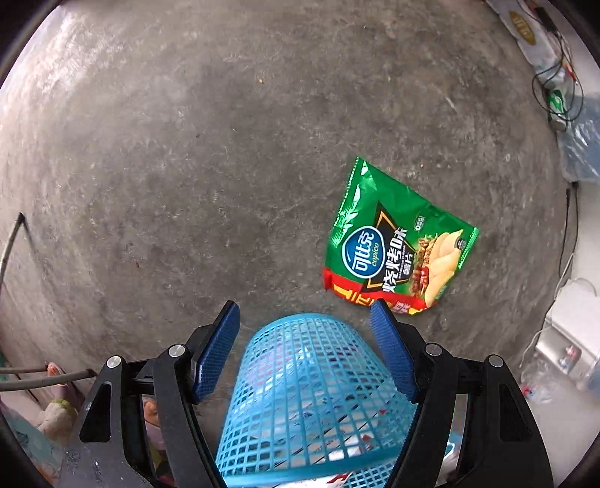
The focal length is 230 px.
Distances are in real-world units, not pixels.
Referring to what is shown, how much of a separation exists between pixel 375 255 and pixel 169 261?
0.728 ft

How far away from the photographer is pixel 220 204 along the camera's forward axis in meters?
0.206

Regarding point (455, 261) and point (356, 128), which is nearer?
point (356, 128)

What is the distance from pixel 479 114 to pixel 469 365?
1.046 ft

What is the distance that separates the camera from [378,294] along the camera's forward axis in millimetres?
260

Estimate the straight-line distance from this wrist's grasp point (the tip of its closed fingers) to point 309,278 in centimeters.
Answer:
11.4

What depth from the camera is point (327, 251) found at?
23.7 cm

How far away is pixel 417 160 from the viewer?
8.67 inches

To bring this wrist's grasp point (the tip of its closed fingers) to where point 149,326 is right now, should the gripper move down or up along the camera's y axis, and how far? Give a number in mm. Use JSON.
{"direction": "down", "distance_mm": 67}

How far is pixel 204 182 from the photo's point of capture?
0.648ft

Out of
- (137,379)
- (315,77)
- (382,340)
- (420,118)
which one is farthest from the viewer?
(420,118)

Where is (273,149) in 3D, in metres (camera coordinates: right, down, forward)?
(-0.031, -0.089, 0.198)

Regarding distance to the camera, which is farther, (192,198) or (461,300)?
(461,300)

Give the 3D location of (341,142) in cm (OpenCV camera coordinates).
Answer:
(3.3, -9.9, 20.4)

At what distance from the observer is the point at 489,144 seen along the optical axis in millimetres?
225

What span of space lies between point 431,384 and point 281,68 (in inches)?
9.92

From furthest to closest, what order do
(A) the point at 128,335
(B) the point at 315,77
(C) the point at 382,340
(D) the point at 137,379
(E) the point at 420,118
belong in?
(A) the point at 128,335 > (E) the point at 420,118 > (B) the point at 315,77 > (C) the point at 382,340 > (D) the point at 137,379

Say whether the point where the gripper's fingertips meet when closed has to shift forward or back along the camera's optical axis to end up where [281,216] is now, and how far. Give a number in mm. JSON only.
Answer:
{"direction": "forward", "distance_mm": 90}

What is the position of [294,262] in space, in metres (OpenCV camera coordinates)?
(-0.012, 0.017, 0.236)

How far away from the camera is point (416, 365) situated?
2.67 inches

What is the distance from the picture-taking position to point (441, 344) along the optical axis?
0.324 m

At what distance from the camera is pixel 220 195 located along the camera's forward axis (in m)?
0.204

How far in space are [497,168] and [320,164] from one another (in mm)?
270

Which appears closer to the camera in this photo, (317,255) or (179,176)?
(179,176)

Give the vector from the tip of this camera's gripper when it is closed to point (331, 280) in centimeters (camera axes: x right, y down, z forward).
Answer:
(2.6, 0.1, 11.9)

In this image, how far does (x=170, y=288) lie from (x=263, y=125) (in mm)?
197

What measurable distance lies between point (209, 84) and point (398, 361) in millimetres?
254
